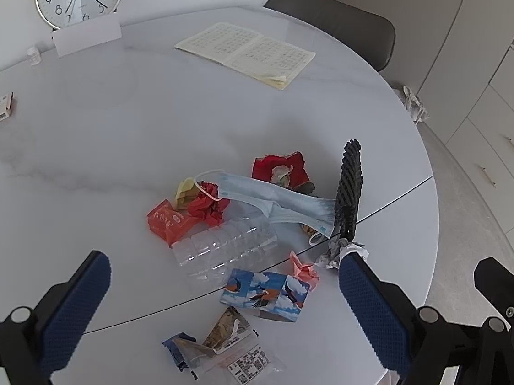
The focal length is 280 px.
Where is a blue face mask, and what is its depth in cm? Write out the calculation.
Pixel: (275, 198)
Endpoints: (217, 190), (333, 219)
Size in pixels = √((333 − 217)² + (219 − 190)²) = 120 px
Actual size ≈ 15.6 cm
Depth = focal length × actual size / size in pixels = 280 × 15.6 / 120 = 36.4 cm
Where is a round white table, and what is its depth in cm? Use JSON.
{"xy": [92, 157], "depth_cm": 44.8}
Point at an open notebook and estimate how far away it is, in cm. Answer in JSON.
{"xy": [245, 53], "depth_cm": 64.2}
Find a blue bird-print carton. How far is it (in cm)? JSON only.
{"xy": [266, 294], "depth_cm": 30.1}
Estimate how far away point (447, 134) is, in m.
1.464
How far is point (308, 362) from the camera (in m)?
0.286
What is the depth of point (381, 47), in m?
0.717
